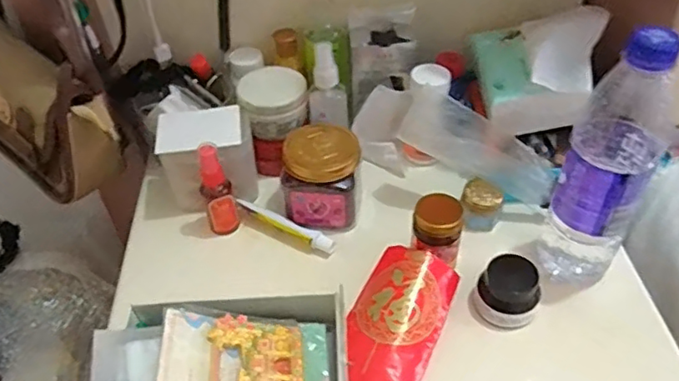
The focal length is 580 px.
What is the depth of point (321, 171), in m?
0.528
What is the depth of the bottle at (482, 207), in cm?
56.2
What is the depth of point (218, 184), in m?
0.537
